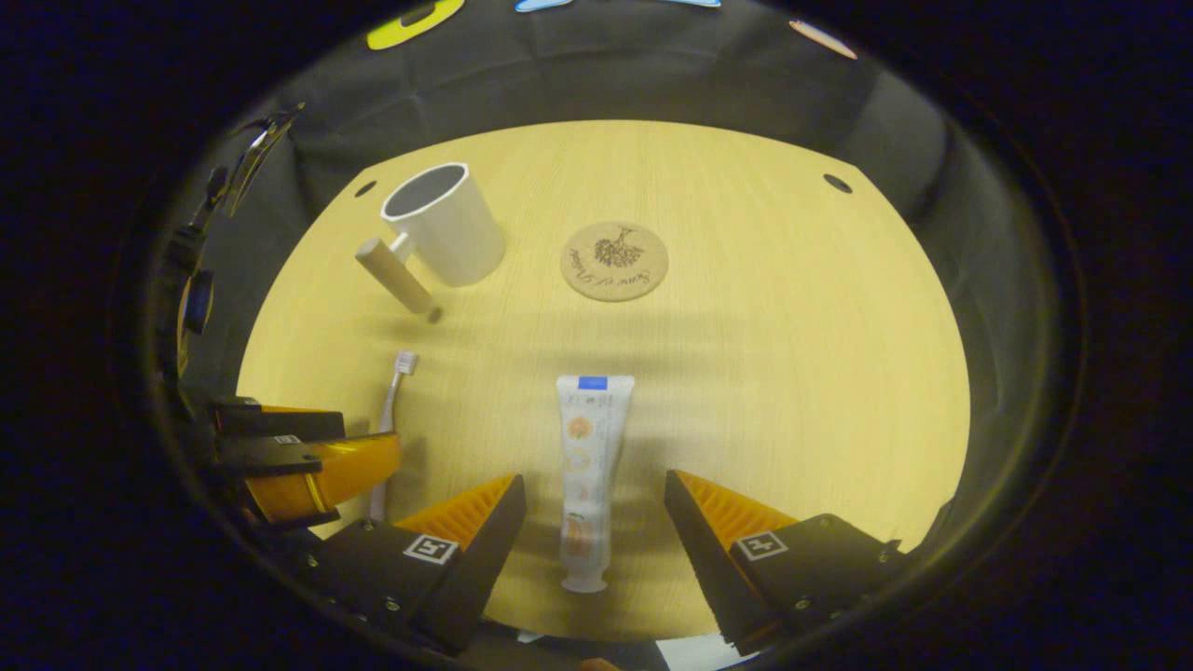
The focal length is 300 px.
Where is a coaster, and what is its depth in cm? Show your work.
Pixel: (615, 254)
Edge pixels: (560, 261), (667, 261)
Apparent span = 667 - 560 = 107 px
Real span ~ 8.8 cm
Distance from the camera = focal length * real span / apparent span = 300 * 8.8 / 107 = 24.7 cm
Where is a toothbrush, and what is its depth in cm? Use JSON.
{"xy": [404, 364], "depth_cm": 20.0}
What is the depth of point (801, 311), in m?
0.21
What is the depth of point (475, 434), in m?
0.18
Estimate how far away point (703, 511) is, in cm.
10.0
